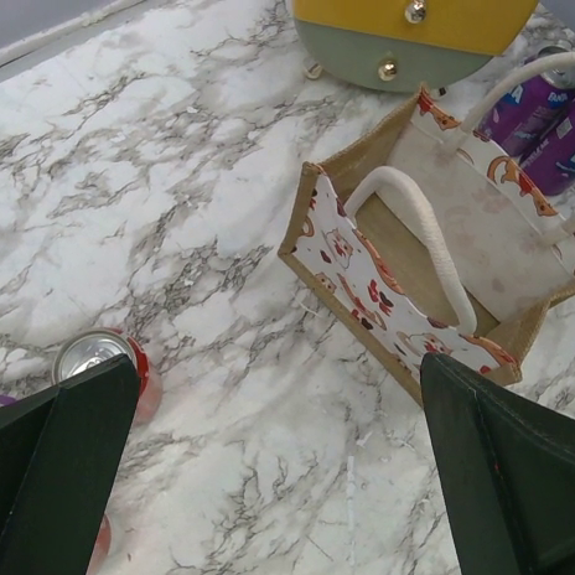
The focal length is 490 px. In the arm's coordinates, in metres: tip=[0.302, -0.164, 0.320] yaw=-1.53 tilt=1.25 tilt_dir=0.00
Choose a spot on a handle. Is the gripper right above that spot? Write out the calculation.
Handle: at (378, 176)
Where the gripper would land: (241, 449)
Offset right in the picture ≈ 0.066 m
Offset up in the picture ≈ 0.135 m
Picture right, in the arm's axes = (cos(yaw), sin(yaw)) = (cos(-1.53), sin(-1.53)) = (0.041, -0.999)
Picture up, in the arm's axes = (-sin(yaw), cos(yaw)) = (0.999, 0.041)
Move = offset right × picture right + offset up × picture up = 0.066 × (0.041, -0.999) + 0.135 × (0.999, 0.041) = (0.138, -0.060) m
New position = tip + move = (0.302, -0.164) + (0.138, -0.060) = (0.440, -0.224) m
Length of the move = √(0.138² + (-0.060)²) = 0.150 m
Lined up (within 0.02 m)? 0.150 ≥ 0.02, so no
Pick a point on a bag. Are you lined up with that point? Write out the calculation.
Bag: at (389, 234)
Where the gripper would land: (241, 449)
Offset right in the picture ≈ 0.147 m
Offset up in the picture ≈ 0.219 m
Picture right, in the arm's axes = (cos(yaw), sin(yaw)) = (cos(-1.53), sin(-1.53)) = (0.041, -0.999)
Picture up, in the arm's axes = (-sin(yaw), cos(yaw)) = (0.999, 0.041)
Move = offset right × picture right + offset up × picture up = 0.147 × (0.041, -0.999) + 0.219 × (0.999, 0.041) = (0.225, -0.138) m
New position = tip + move = (0.302, -0.164) + (0.225, -0.138) = (0.527, -0.302) m
Length of the move = √(0.225² + (-0.138)²) = 0.264 m
Lined up (within 0.02 m)? 0.264 ≥ 0.02, so no
